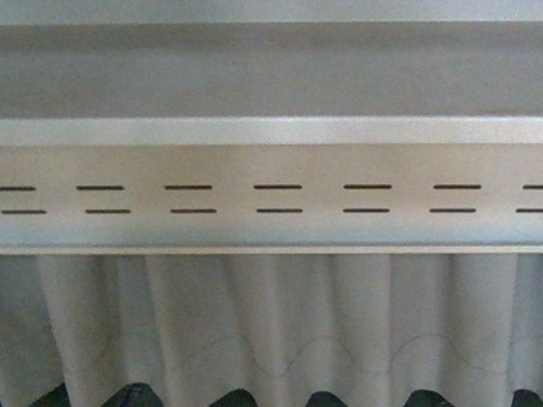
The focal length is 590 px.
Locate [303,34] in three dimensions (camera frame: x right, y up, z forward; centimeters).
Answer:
(3.0, 15.5, 55.5)

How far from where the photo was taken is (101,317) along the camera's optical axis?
2.460 feet

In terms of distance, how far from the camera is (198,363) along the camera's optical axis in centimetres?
75.2

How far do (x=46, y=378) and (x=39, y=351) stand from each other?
4.4cm

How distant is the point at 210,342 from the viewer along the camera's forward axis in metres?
0.77

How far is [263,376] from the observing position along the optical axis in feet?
2.40

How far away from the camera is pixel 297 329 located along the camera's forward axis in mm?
753

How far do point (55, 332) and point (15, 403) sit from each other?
13.5 cm

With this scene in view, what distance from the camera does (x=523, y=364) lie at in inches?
27.31

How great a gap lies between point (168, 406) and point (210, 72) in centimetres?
47.8

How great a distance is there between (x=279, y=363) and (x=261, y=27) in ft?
1.27

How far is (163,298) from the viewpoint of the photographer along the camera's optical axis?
72.1cm

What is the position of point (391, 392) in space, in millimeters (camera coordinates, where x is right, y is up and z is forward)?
(147, -231, 693)

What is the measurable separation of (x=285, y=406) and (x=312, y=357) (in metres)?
0.07

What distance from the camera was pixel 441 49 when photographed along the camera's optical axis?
0.51m

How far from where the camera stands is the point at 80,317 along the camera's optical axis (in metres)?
0.73

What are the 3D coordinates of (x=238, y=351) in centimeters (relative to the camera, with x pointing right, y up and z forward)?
(-4.4, -19.8, 77.4)

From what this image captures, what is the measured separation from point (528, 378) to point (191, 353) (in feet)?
1.40

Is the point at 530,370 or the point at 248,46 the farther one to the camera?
the point at 530,370

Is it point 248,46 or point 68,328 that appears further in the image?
point 68,328
